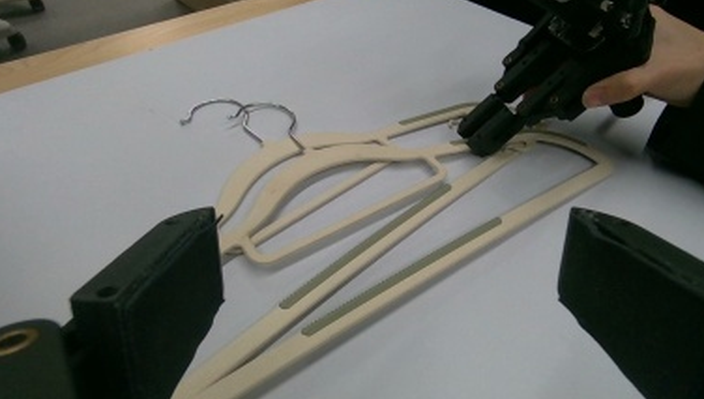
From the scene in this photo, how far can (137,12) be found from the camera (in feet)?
5.91

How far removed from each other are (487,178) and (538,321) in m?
0.12

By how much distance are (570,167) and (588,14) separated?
0.377 ft

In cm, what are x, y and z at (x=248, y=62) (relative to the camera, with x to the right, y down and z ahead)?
(-10.1, -13.3, 39.5)

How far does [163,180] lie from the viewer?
277mm

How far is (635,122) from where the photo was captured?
374 millimetres

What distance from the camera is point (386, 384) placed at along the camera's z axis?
0.642 ft

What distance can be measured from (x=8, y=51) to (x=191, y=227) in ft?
6.36

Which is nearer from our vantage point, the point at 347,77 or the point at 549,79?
the point at 549,79

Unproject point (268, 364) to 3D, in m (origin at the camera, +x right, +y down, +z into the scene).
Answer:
(-0.041, 0.081, 0.198)

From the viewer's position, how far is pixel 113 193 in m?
0.27

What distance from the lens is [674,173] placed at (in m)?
0.33

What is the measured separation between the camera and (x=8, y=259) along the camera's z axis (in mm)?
225

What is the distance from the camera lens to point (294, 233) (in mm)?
256

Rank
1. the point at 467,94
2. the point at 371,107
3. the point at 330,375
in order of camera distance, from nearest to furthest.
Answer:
the point at 330,375 → the point at 371,107 → the point at 467,94

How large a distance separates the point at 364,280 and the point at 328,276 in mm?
21

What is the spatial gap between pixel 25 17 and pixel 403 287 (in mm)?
2158

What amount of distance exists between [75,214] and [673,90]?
1.344 feet

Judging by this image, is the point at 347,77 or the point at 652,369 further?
the point at 347,77

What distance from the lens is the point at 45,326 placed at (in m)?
0.06

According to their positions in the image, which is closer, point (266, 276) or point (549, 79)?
point (266, 276)

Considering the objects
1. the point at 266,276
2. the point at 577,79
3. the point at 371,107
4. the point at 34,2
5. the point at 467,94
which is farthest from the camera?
the point at 34,2

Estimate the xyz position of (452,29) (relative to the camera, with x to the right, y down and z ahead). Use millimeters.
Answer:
(119, -203, 487)
